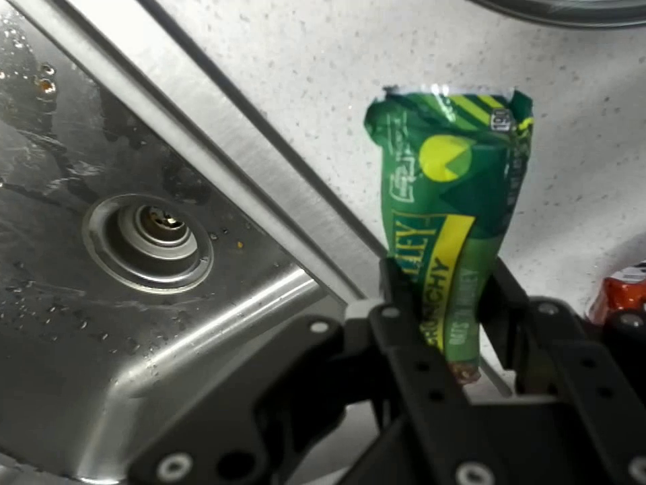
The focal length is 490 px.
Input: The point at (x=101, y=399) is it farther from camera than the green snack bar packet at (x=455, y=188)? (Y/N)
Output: Y
